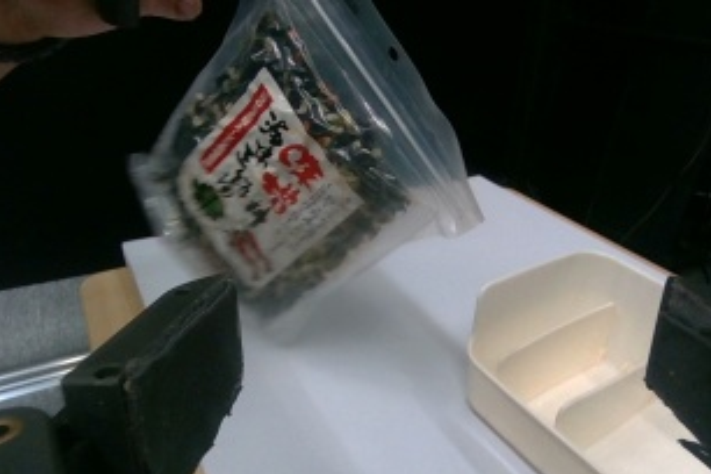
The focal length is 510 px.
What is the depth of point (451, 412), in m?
0.366
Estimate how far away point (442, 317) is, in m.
0.462
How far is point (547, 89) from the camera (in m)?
1.526
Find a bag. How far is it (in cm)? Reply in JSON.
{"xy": [300, 170], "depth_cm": 32.4}
